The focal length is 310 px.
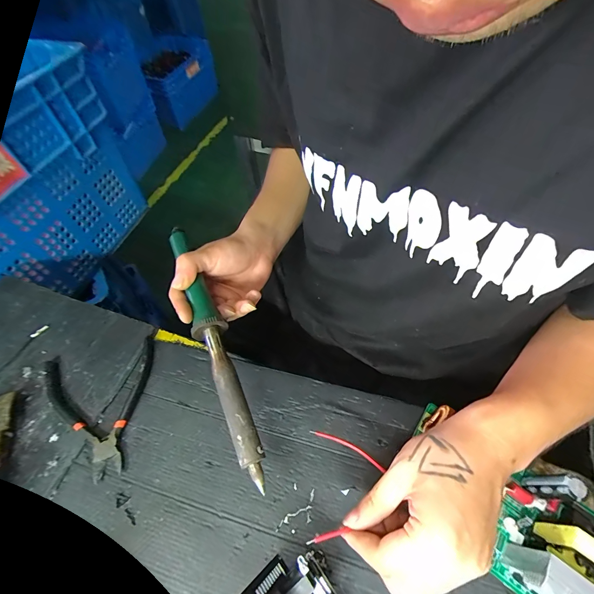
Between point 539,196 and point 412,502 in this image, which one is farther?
point 412,502

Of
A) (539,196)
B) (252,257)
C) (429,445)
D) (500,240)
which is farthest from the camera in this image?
(252,257)

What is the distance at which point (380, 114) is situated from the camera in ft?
0.669

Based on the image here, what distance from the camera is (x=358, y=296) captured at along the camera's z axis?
1.113 ft

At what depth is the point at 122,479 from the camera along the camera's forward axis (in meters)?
0.310

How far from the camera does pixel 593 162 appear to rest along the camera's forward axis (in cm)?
14.7

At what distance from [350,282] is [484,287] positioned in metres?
0.144

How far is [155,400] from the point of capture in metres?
0.354

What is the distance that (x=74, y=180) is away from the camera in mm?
528

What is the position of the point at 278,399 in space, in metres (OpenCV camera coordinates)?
(-0.021, 0.114, 0.342)

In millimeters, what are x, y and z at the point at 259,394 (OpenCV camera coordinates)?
(-42, 109, 345)

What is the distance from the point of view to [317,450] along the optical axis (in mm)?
314

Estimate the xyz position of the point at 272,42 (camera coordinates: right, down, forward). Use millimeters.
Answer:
(-22, -226, 274)

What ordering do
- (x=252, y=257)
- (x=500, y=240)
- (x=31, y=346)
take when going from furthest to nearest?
(x=31, y=346) > (x=252, y=257) > (x=500, y=240)

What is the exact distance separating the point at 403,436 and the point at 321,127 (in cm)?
30.0

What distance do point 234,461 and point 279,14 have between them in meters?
0.403

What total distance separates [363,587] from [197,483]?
0.171 m

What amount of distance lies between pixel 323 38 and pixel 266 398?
325 mm

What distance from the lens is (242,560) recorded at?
270 millimetres

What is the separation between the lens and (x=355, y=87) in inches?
8.32

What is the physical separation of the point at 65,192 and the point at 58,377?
332 millimetres

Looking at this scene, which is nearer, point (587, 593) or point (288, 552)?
point (587, 593)

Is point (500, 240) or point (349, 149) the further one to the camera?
point (349, 149)
